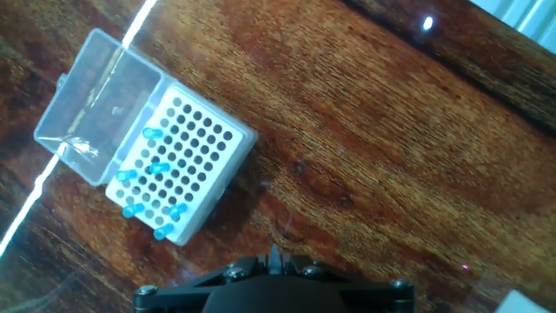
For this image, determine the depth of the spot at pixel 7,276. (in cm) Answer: 42.4 centimeters
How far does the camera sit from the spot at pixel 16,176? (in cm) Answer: 41.7 centimeters
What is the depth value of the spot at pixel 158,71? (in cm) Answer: 39.2 centimeters
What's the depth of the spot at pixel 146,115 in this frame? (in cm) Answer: 39.8 centimeters
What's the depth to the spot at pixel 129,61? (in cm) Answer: 39.8 centimeters
